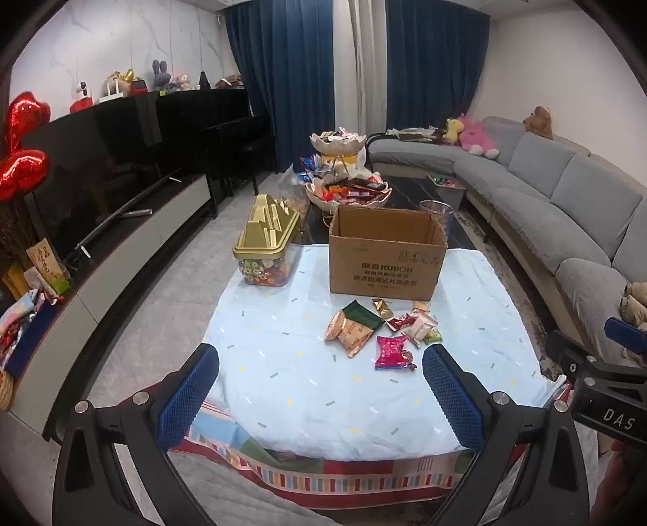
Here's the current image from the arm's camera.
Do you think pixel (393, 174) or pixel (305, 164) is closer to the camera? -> The closer one is pixel (305, 164).
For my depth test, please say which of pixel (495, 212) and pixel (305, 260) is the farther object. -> I'd go with pixel (495, 212).
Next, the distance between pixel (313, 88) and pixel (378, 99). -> It's about 2.4ft.
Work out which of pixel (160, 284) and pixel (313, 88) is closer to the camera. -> Pixel (160, 284) is in front.
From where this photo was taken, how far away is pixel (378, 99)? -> I'd say 7.3ft.
